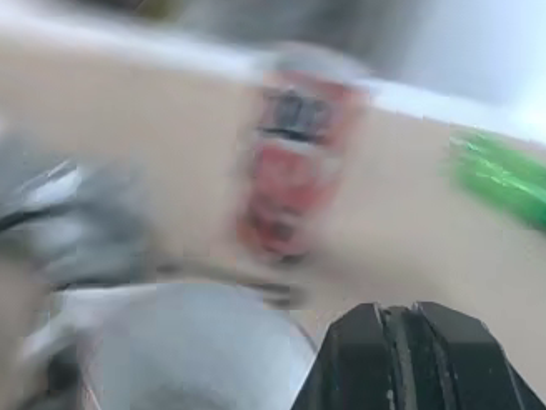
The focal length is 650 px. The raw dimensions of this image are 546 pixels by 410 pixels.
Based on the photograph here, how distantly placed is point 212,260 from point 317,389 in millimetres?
384

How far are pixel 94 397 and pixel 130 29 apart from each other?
76.9cm

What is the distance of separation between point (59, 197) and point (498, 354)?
287mm

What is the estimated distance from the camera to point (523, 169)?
648 mm

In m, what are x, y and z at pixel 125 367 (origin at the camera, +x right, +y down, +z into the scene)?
(-0.041, 0.046, 0.184)

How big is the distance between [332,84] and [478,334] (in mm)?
378

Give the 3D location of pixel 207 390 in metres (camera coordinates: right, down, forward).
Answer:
(-0.019, 0.053, 0.185)

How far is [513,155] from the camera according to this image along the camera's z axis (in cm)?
65.5

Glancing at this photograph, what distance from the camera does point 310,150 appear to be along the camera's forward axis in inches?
17.61

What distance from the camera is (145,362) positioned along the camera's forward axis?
7.33 inches

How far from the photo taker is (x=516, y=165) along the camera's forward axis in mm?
651

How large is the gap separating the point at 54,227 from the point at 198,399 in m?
0.170

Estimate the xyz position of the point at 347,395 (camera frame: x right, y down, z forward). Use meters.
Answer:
(0.008, 0.020, 0.066)

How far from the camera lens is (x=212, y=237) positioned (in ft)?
1.566

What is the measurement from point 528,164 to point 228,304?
1.759 ft

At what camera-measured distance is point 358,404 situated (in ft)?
0.214

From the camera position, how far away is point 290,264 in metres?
0.471

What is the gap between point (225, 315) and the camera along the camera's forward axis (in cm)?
19.0
